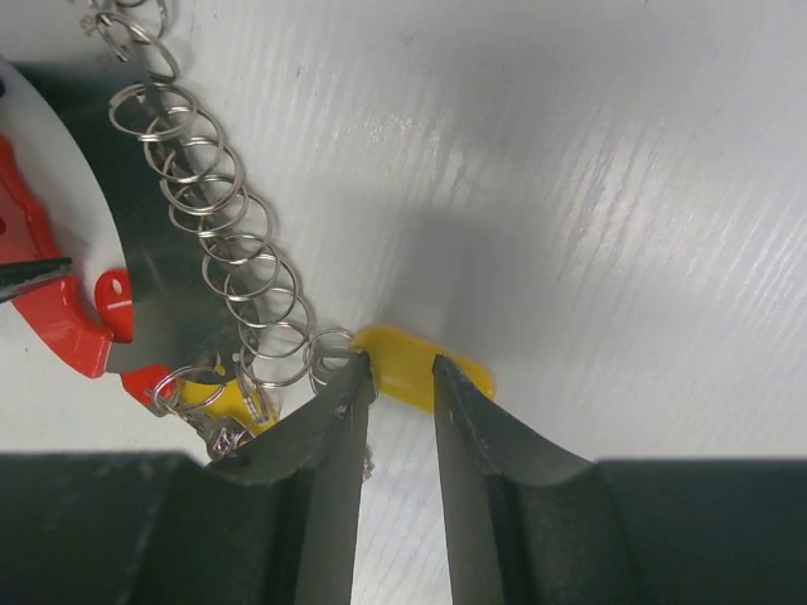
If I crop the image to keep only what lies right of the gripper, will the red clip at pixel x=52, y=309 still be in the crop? no
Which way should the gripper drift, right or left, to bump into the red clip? left
